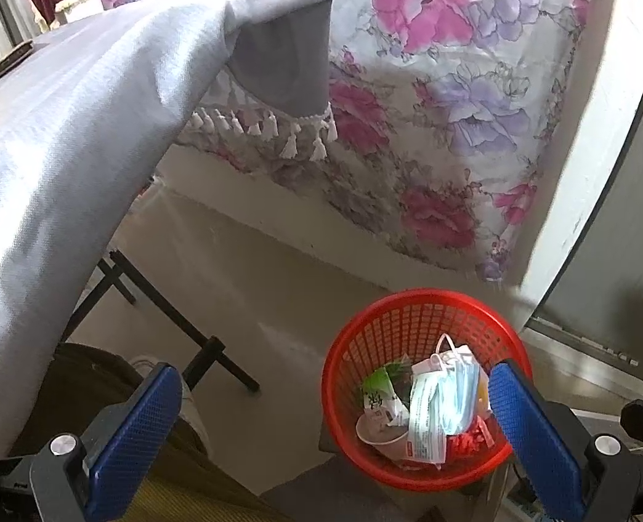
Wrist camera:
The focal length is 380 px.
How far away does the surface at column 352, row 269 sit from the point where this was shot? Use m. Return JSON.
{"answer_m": 0.886}

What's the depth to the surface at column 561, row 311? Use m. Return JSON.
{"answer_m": 0.587}

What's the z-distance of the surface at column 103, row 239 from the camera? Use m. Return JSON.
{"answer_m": 0.142}

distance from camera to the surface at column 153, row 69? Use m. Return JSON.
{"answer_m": 0.145}

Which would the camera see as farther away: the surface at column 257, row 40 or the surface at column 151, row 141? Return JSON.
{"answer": "surface at column 257, row 40"}

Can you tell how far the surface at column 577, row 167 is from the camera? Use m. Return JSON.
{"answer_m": 0.371}

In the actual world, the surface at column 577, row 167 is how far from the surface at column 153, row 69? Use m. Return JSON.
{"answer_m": 0.446}

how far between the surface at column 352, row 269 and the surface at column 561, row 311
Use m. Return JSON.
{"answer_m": 0.476}

